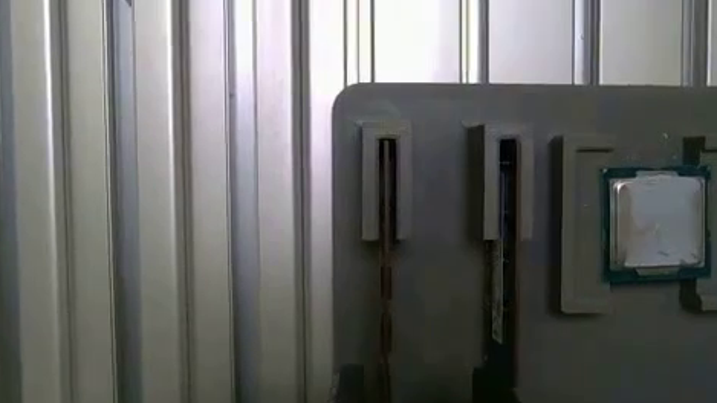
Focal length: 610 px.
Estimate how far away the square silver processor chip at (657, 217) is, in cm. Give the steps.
Actual size ≈ 3.3 cm
Endpoints: (657, 171), (657, 274)
Size in pixels = 274 − 171 = 103 px
Distance from the camera = focal length × actual size / size in pixels = 610 × 3.3 / 103 = 19.5 cm
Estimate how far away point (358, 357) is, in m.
0.20
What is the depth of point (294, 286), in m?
0.21
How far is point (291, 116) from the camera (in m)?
0.20
